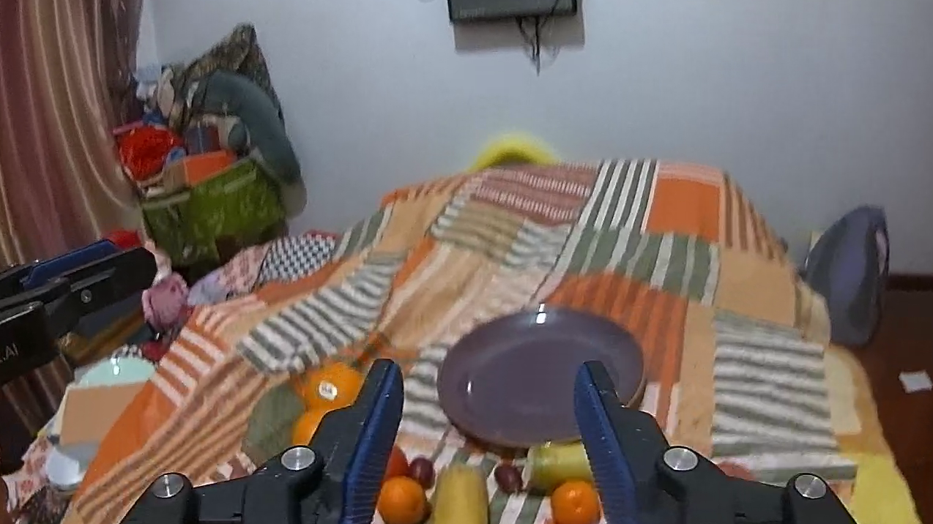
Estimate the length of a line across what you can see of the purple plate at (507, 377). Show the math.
Actual size: about 18.9 cm
Edges: (439, 392), (642, 360)
Size in the image = sqrt((642 - 439)^2 + (392 - 360)^2) = 206 px
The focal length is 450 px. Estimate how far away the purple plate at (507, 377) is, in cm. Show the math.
Distance from the camera = focal length * actual size / size in the image = 450 * 18.9 / 206 = 41.3 cm
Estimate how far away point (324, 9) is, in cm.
137.0
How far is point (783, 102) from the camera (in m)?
1.152
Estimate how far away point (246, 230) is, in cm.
153.4
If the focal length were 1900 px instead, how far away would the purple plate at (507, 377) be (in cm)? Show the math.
Distance from the camera = focal length * actual size / size in the image = 1900 * 18.9 / 206 = 174.3 cm
